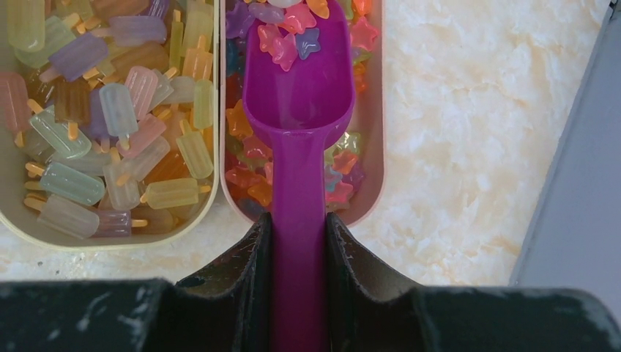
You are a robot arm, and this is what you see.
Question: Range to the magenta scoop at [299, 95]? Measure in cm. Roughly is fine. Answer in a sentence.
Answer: The z-distance from the camera to the magenta scoop at [299, 95] is 17 centimeters.

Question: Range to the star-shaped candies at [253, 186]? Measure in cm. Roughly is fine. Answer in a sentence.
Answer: The z-distance from the camera to the star-shaped candies at [253, 186] is 20 centimeters.

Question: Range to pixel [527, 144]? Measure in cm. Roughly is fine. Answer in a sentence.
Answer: The z-distance from the camera to pixel [527, 144] is 29 centimeters.

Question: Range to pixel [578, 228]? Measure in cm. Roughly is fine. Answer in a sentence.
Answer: The z-distance from the camera to pixel [578, 228] is 31 centimeters.

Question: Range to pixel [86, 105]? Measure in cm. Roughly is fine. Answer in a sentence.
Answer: The z-distance from the camera to pixel [86, 105] is 16 centimeters.

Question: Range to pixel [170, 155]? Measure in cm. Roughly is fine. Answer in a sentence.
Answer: The z-distance from the camera to pixel [170, 155] is 18 centimeters.

